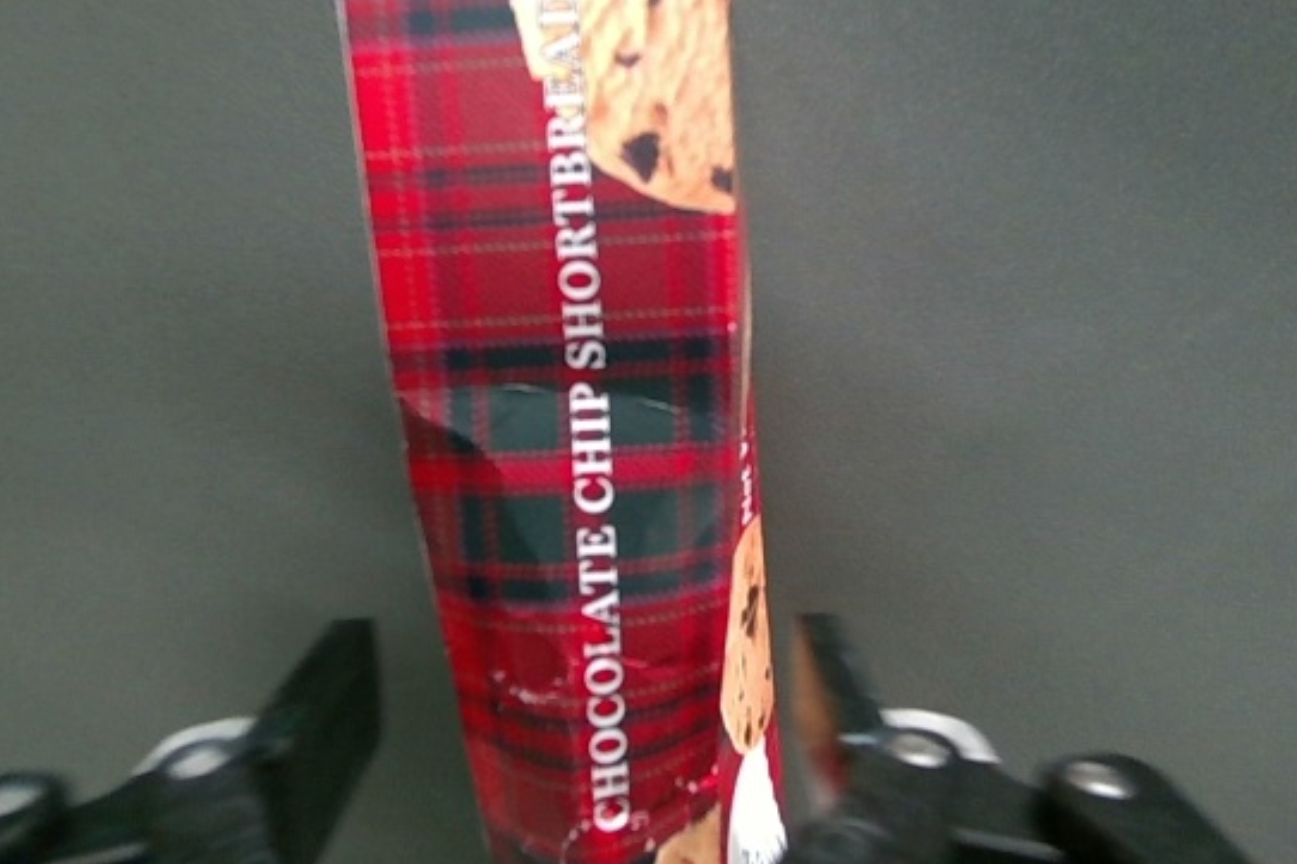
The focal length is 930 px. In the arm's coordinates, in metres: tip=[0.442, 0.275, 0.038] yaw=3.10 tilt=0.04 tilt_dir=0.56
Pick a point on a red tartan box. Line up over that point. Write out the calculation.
Red tartan box: at (570, 353)
Going straight down, the gripper lands at: (576, 635)
Gap right in the picture ≈ 0.005 m
Gap up in the picture ≈ 0.059 m
Picture right, in the arm's axes = (cos(yaw), sin(yaw)) = (cos(3.10), sin(3.10)) = (-0.999, 0.042)
Picture up, in the arm's axes = (-sin(yaw), cos(yaw)) = (-0.042, -0.999)
Move = gap right · picture right + gap up · picture up = 0.005 · (-0.999, 0.042) + 0.059 · (-0.042, -0.999) = (-0.007, -0.059) m
Goal = tip + move = (0.442, 0.275) + (-0.007, -0.059) = (0.435, 0.216) m
Length of the move = √((-0.007)² + (-0.059)²) = 0.059 m
Already lined up (within 0.02 m)? 0.059 ≥ 0.02, so no
